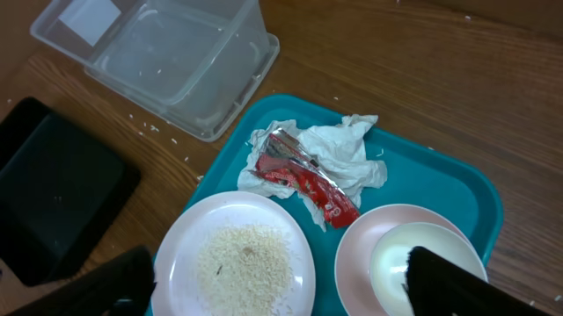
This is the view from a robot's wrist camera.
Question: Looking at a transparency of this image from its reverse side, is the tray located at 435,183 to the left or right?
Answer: left

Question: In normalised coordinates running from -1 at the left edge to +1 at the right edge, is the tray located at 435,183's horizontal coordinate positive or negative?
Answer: positive

